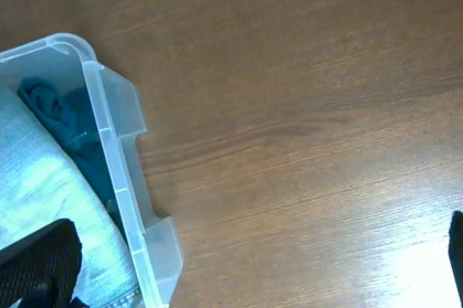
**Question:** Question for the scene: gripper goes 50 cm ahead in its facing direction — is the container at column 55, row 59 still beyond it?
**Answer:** no

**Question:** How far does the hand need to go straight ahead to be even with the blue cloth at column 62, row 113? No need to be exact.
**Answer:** Approx. 0.24 m.

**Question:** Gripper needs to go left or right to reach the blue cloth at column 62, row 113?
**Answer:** From what I can see, left.

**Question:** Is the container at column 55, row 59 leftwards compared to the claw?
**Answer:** yes

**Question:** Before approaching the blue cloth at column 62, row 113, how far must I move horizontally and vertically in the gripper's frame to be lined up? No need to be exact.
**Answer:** Move the gripper 0.18 m to the left and 0.08 m down.

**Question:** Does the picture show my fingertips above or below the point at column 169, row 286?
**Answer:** The fingertips appear above the point at column 169, row 286 in the picture.

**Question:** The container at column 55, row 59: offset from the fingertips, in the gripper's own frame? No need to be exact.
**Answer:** Measured from the fingertips in gripper coordinates, the container at column 55, row 59 lies 0.18 m to the left, 0.02 m down and 0.24 m forward.

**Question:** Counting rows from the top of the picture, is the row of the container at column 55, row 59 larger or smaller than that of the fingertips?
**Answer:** The row number is smaller for the container at column 55, row 59.

